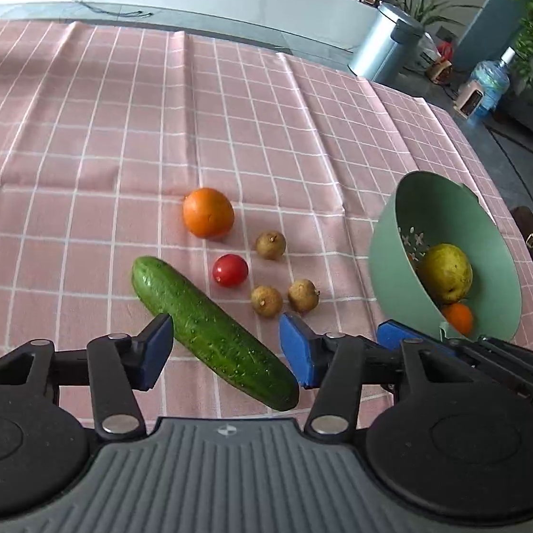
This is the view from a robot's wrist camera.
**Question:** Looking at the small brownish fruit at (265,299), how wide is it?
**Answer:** 0.024 metres

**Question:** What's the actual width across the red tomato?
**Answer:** 0.028 metres

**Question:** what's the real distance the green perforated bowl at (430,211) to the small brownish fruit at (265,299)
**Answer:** 0.240 metres

